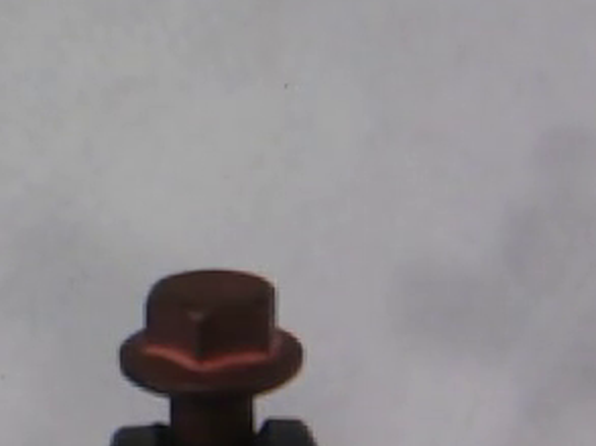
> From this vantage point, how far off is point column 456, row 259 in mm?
Somewhere near 299mm.
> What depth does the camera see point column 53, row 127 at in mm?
The camera is 293mm from point column 53, row 127.
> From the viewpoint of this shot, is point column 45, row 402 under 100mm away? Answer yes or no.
no
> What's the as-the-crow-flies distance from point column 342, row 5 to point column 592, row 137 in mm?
Approximately 81mm.
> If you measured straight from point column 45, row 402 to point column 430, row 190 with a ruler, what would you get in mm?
Just about 129mm.
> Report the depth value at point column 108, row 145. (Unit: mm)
294mm, roughly.
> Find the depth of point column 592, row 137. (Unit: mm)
About 300mm.
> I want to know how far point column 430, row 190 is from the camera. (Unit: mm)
Around 298mm.
